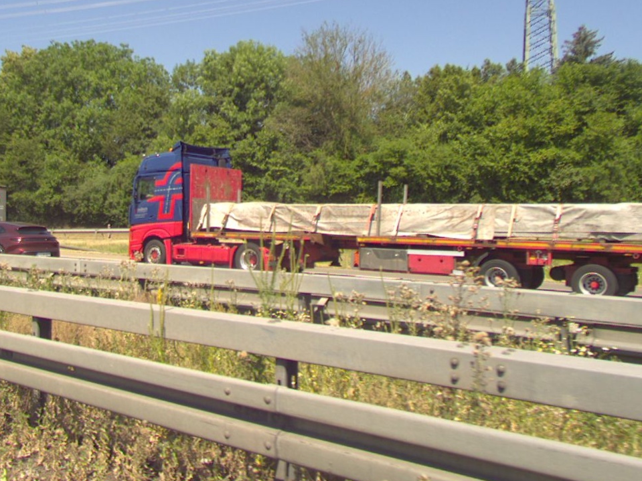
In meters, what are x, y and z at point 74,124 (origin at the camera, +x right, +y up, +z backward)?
(-22.59, 10.40, -58.41)

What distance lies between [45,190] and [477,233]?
47731mm

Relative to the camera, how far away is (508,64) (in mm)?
47593

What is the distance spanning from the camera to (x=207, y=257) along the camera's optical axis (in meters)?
19.3

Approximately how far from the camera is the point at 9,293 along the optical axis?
8598 millimetres

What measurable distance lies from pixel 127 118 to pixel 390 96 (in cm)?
2481

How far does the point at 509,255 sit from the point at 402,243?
263cm

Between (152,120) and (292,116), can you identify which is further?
(152,120)

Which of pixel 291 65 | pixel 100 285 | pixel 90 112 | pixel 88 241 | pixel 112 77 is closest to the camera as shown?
pixel 100 285

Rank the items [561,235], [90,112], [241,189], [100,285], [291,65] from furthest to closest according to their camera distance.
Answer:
1. [90,112]
2. [291,65]
3. [241,189]
4. [561,235]
5. [100,285]

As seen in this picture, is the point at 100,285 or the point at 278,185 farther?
the point at 278,185

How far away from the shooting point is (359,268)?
17.3 meters

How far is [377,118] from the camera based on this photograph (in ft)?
161

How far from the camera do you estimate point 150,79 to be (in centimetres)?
6633

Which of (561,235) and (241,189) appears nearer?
(561,235)

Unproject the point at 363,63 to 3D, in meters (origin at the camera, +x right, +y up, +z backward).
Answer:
(2.90, 12.12, -47.95)

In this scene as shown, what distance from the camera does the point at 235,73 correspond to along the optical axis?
163 ft

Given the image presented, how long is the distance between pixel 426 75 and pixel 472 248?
35.7 meters

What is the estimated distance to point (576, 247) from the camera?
14.7 meters

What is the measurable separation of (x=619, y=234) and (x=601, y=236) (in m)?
0.32

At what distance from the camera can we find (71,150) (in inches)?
2385

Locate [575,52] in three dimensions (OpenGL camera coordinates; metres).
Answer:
(27.93, 20.69, -80.80)

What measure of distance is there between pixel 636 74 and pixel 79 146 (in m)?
45.2
